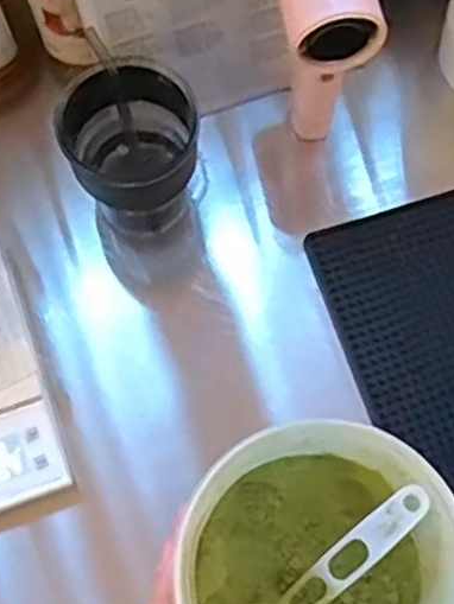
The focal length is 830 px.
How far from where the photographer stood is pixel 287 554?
0.464 m

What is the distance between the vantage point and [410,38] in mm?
724

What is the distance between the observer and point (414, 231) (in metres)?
0.606

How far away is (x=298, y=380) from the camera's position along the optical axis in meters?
0.993

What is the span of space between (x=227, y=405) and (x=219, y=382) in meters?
0.036

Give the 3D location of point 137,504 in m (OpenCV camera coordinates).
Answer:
(-0.136, 0.309, 1.276)

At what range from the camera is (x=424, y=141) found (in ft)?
2.604

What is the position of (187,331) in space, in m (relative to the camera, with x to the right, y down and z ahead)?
(-0.058, 0.043, 1.212)

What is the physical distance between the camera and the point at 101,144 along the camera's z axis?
1.803ft

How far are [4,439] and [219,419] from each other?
71.1 centimetres

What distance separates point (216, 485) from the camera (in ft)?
1.225

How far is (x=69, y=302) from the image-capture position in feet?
4.151

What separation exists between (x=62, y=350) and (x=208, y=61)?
2.496 feet

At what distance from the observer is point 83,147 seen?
550 mm

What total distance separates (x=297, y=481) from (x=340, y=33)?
0.867 ft

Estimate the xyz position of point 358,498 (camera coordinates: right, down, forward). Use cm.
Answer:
(7.3, 10.9, 46.2)
